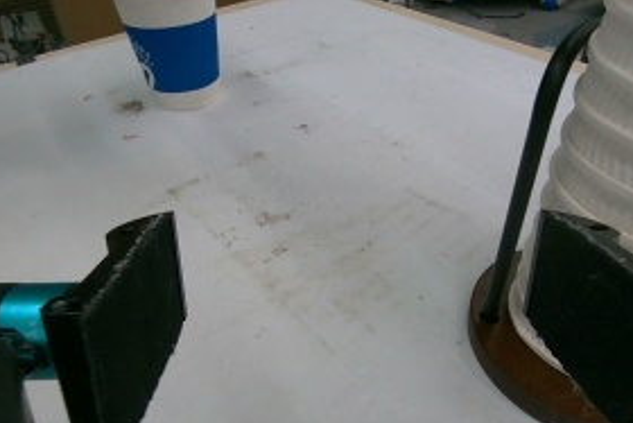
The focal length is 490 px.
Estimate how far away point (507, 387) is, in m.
0.202
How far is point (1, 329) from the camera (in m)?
0.079
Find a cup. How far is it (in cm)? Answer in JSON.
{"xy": [168, 23], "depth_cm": 36.0}
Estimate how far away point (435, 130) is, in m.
0.372
